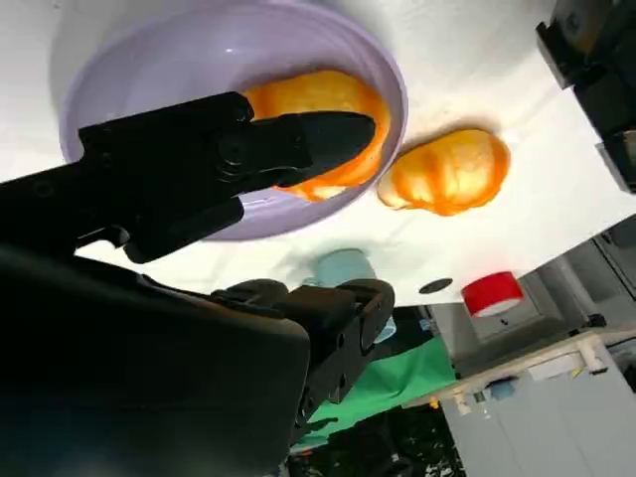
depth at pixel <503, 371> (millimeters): 1952
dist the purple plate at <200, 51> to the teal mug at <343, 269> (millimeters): 273
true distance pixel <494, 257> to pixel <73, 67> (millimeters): 565
